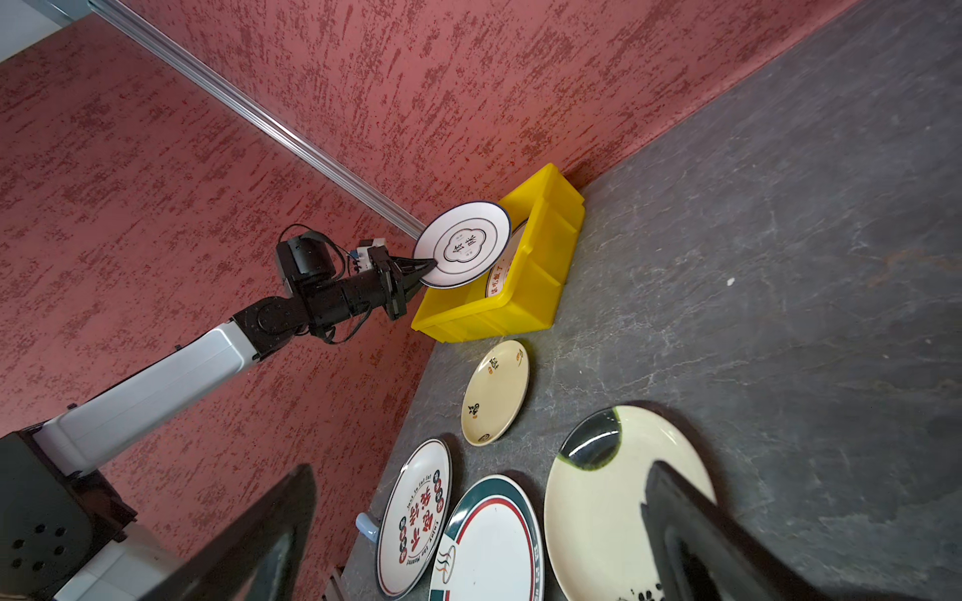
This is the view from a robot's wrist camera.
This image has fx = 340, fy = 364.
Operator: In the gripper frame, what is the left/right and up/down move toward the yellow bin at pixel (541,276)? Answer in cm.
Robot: To center the yellow bin at pixel (541,276) on the tool axis, the gripper moves 10.0 cm right and 11.1 cm down.
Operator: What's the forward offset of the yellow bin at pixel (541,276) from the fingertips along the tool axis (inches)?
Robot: Only counting the approach direction, the yellow bin at pixel (541,276) is forward of the fingertip plane by 14.9 in.
